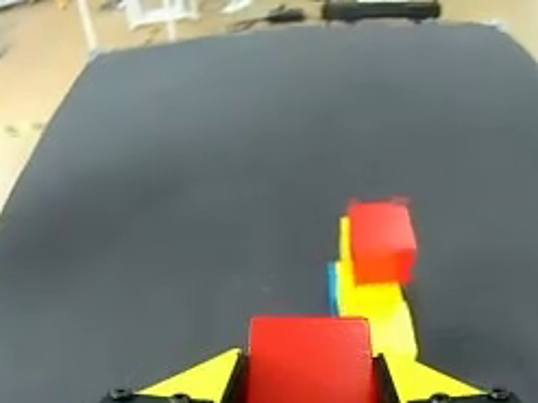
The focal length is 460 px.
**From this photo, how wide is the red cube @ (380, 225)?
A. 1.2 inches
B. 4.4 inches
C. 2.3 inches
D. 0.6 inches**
A

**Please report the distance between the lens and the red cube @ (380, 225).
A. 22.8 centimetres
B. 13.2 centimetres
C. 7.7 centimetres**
A

